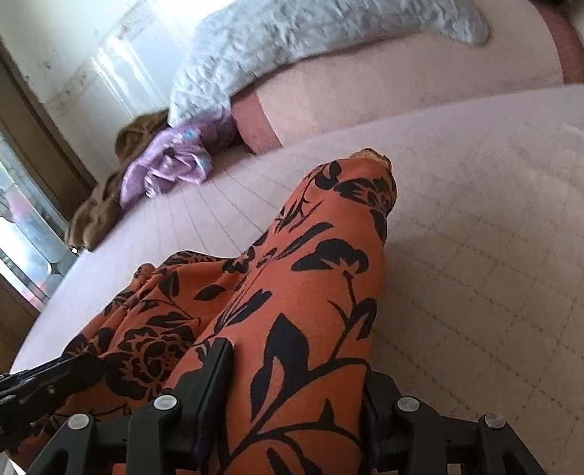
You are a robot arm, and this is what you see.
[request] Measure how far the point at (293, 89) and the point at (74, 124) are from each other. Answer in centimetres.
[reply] 108.4 centimetres
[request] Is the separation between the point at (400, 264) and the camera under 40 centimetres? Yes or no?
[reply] yes
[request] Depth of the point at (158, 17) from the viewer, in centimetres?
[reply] 70.8 centimetres
